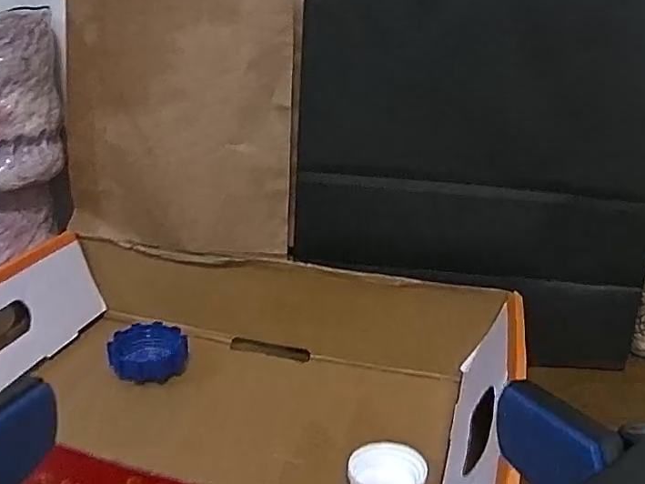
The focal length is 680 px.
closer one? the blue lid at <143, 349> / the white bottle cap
The white bottle cap
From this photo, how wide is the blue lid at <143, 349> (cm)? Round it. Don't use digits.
Five centimetres
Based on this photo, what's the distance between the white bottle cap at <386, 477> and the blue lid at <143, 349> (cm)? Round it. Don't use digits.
Nineteen centimetres
